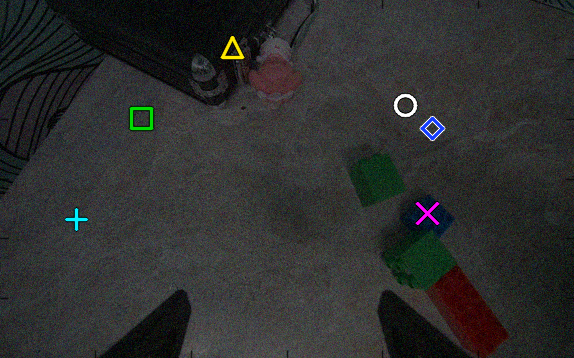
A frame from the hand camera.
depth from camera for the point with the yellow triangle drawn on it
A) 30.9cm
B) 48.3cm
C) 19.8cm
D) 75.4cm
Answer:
C)
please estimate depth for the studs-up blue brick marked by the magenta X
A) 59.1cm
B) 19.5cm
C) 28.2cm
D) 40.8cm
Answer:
B)
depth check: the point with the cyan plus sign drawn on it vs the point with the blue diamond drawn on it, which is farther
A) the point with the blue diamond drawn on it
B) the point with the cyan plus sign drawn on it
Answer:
A)
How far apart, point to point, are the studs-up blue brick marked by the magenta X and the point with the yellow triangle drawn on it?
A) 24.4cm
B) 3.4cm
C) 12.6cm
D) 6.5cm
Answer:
A)
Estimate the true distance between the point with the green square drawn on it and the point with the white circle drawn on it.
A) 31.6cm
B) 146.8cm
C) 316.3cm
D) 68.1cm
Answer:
A)
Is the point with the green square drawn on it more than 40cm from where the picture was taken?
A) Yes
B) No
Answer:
B)
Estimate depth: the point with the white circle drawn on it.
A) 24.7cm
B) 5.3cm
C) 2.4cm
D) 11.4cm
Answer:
A)
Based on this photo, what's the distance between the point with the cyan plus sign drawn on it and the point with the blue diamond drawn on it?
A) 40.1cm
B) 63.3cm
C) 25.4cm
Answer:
A)
